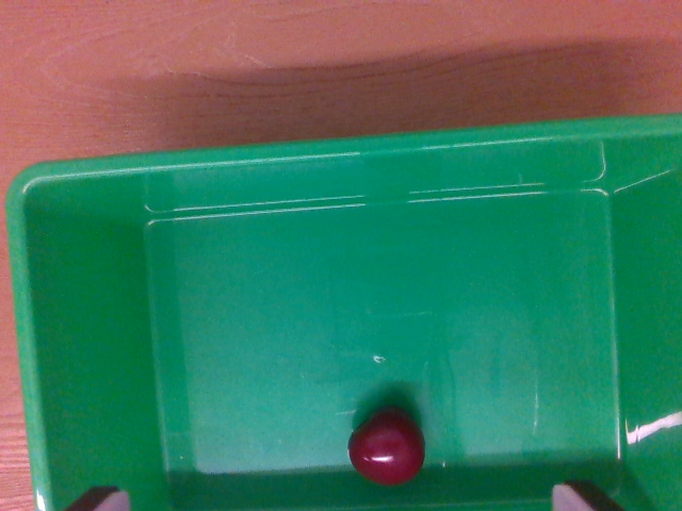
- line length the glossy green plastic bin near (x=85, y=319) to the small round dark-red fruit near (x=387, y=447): 213 mm
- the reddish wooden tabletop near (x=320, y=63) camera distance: 472 mm
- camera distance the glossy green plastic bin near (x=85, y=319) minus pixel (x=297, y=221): -71 mm
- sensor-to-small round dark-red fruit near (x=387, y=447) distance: 443 mm
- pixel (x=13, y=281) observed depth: 354 mm
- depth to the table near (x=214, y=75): 478 mm
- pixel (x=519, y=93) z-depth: 465 mm
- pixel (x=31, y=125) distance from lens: 491 mm
